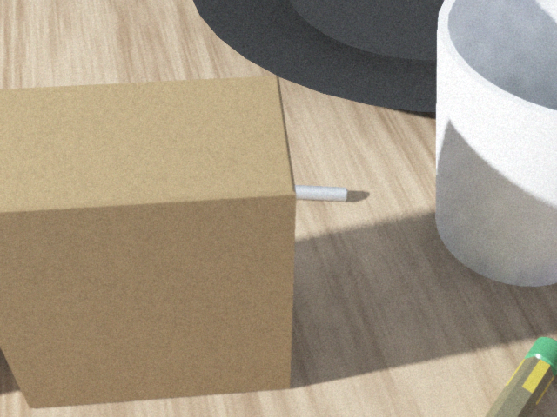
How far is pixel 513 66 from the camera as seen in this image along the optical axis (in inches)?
11.07

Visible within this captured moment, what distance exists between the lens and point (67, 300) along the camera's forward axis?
20.0 cm

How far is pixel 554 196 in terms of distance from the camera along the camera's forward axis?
23.0 centimetres

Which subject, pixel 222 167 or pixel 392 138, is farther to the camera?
pixel 392 138

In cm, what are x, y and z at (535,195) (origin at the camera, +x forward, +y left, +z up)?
(23.2, -7.9, 0.4)

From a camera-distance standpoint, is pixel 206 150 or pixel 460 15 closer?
pixel 206 150

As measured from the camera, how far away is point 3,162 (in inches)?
7.26

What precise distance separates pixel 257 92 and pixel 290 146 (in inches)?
4.81

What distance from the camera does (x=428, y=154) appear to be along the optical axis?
12.71 inches

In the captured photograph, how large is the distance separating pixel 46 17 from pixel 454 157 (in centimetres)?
24.6

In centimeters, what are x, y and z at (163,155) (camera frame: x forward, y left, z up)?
(18.7, 2.9, 1.3)

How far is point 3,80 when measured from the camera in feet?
1.169

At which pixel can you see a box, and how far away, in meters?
(146,240), 0.186 meters

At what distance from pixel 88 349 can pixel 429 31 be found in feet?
0.806

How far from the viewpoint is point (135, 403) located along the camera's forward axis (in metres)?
0.241

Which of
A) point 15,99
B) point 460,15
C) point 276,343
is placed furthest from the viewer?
point 460,15

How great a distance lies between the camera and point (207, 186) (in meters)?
0.179

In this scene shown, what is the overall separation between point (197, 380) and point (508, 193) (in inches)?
4.49
